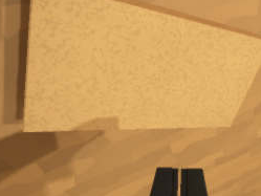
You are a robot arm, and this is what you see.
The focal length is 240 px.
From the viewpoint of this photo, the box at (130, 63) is 14.6 cm away.
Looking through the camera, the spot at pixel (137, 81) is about 15.4 cm away.
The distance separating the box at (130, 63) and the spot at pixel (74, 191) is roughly 14.5 cm.
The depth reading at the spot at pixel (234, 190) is 33.5 cm.
